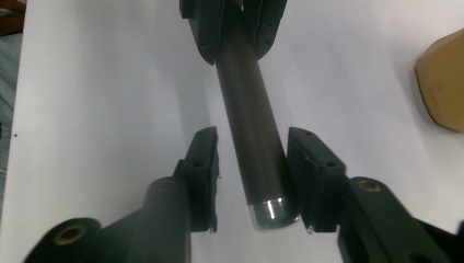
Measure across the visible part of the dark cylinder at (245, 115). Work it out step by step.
Actual size ≈ 1.8 cm
Edge pixels: (229, 120), (270, 109)
Size in pixels = √((270 - 229)² + (120 - 109)²) = 42 px
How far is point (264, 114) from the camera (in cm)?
9.8
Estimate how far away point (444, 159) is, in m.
0.188
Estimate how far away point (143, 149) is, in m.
0.152
